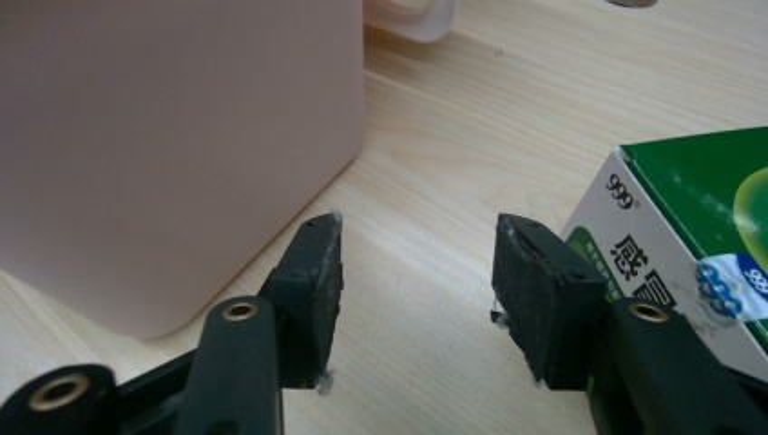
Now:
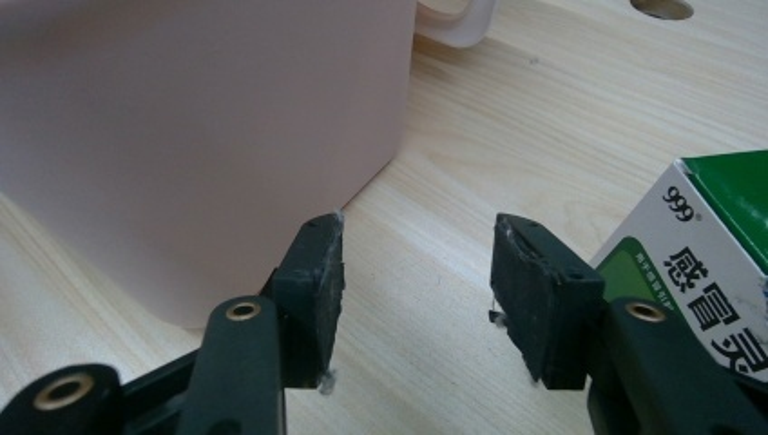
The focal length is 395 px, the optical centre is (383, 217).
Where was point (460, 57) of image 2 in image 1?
[425, 51]
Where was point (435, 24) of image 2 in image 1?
[400, 19]
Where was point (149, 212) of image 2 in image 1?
[72, 223]
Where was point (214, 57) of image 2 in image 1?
[127, 59]
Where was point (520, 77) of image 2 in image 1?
[485, 69]
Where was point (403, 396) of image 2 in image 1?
[360, 397]
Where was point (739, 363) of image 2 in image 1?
hidden
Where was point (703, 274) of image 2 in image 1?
[644, 261]
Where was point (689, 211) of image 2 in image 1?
[629, 198]
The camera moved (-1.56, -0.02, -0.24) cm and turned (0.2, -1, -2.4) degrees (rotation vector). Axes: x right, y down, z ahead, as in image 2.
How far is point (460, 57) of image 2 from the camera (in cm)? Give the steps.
Same point in image 1: (425, 51)
Lens distortion: small
Corrected for the turn = (425, 51) rotated by (-0.2, 1, 2.4) degrees = (439, 54)
Disparity in x = 439 − 460 = -21 px
Pixels from centre = 439 − 383 = 56 px
Depth = (focal length × move right − pixels from centre × move ahead) ÷ disparity = (395 × (-1.56) − 56 × (-0.24)) ÷ (-21) = (-616.2 − (-13.44)) ÷ (-21) = -602.76 ÷ (-21) = 28.7 cm
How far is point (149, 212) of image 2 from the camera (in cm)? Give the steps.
Same point in image 1: (72, 223)
Lens distortion: small
Corrected for the turn = (72, 223) rotated by (-0.2, 1, 2.4) degrees = (83, 212)
Disparity in x = 83 − 149 = -66 px
Pixels from centre = 83 − 383 = -300 px
Depth = (focal length × move right − pixels from centre × move ahead) ÷ disparity = (395 × (-1.56) − (-300) × (-0.24)) ÷ (-66) = (-616.2 − 72) ÷ (-66) = -688.2 ÷ (-66) = 10.4 cm
